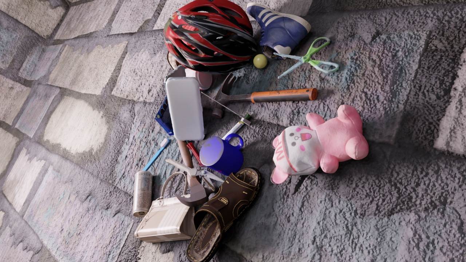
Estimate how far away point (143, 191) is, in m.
1.001
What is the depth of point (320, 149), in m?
0.669
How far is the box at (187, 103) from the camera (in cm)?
98.1
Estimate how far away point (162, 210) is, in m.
0.913
